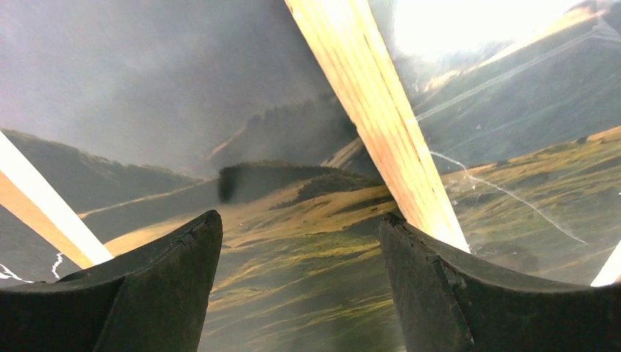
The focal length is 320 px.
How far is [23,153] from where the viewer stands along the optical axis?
137mm

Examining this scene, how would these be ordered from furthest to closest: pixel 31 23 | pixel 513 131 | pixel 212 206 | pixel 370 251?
pixel 370 251 → pixel 212 206 → pixel 513 131 → pixel 31 23

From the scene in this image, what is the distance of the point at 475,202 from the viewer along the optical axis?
5.93 inches

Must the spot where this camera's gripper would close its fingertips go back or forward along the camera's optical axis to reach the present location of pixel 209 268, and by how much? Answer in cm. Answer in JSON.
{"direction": "back", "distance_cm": 2.0}

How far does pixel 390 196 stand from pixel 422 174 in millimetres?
19

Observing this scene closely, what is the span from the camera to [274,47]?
0.110 m

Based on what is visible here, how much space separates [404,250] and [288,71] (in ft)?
0.251

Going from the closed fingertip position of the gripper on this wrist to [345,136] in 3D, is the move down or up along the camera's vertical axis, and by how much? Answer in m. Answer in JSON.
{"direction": "up", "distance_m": 0.035}

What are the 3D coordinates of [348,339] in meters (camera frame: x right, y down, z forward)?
(0.033, 0.121, 0.239)

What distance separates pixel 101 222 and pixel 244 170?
8.6 centimetres

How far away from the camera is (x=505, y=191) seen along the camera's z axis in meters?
0.146

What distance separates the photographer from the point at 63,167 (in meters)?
0.142

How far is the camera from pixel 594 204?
150 mm

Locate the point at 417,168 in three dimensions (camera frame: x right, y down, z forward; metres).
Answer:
(0.048, -0.005, 0.135)

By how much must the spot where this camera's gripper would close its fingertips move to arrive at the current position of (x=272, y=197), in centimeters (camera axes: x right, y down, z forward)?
(-1.3, -0.9, 0.3)

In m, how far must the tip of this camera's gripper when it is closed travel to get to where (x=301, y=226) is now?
0.016

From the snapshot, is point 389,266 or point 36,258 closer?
point 389,266

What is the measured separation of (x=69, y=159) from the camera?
0.139 metres

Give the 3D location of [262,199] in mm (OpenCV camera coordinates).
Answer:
(-20, 10, 153)

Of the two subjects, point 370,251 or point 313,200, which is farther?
point 370,251

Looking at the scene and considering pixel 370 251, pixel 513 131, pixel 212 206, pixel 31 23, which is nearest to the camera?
pixel 31 23

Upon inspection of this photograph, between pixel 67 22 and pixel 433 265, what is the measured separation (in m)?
0.140

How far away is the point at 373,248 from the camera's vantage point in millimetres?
174

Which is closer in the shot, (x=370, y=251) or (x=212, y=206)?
(x=212, y=206)

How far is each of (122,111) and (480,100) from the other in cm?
13.9

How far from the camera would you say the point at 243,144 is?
13.4 centimetres

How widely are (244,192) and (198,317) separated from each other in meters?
0.057
